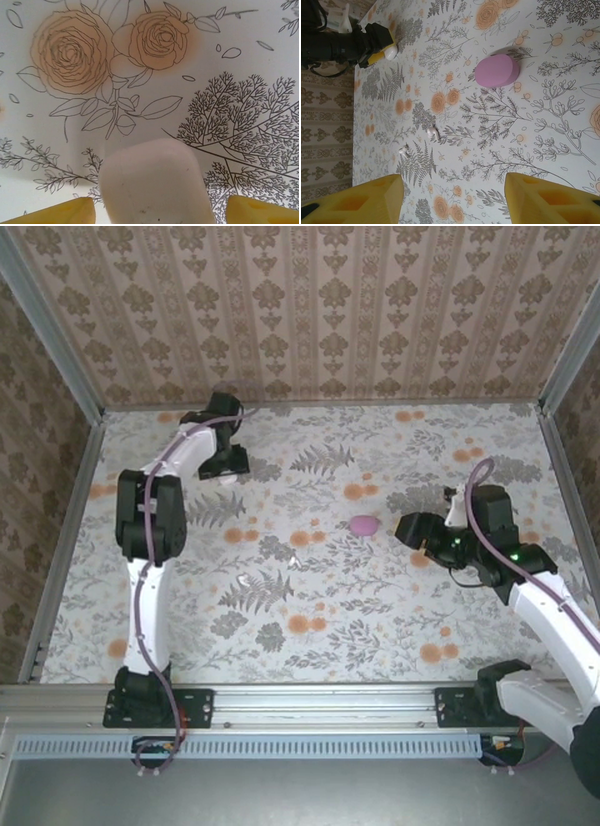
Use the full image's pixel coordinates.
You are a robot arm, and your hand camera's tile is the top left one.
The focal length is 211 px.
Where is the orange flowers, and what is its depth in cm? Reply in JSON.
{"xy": [73, 53], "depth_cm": 9.9}
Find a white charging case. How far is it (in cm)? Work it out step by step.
Location: (157, 198)
Edges: (110, 219), (206, 190)
Span in pixels = sqrt((206 - 110)^2 + (219 - 190)^2) = 100 px
Actual span ≈ 4.3 cm
Distance from the camera = focal length * actual span / span in pixels = 211 * 4.3 / 100 = 9.1 cm
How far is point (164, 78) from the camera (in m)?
0.10
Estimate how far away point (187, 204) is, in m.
0.09
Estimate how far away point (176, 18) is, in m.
0.10
